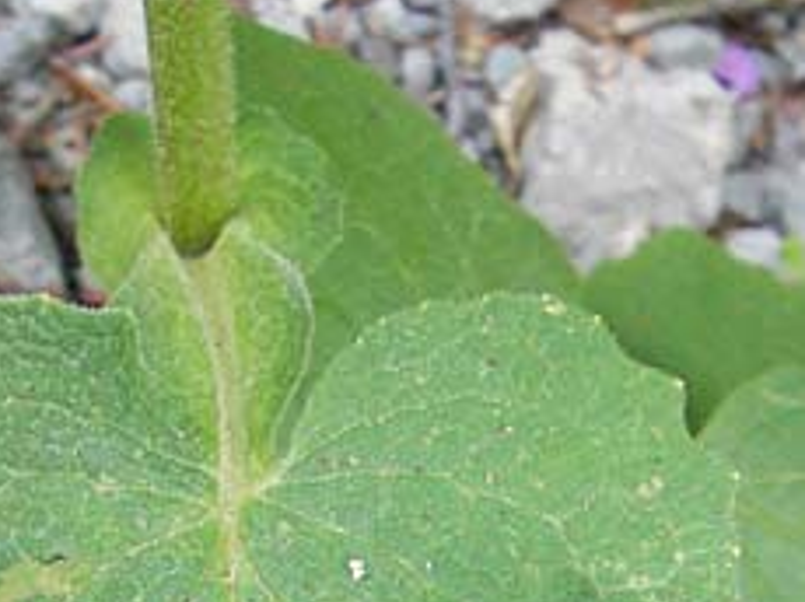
**Question:** Is the small stone at 621,148's width under 40 mm?
**Answer:** yes

**Question:** What is the distance between the camera and the small stone at 621,148?
**Answer:** 436 mm

